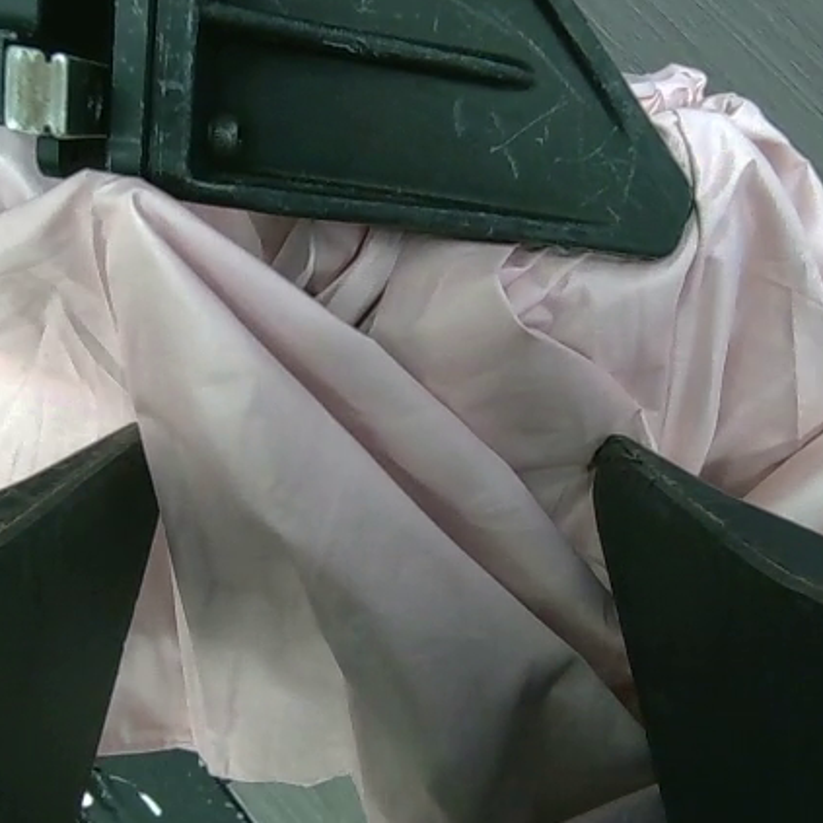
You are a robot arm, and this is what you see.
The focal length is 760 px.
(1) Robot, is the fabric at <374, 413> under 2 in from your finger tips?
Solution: Yes
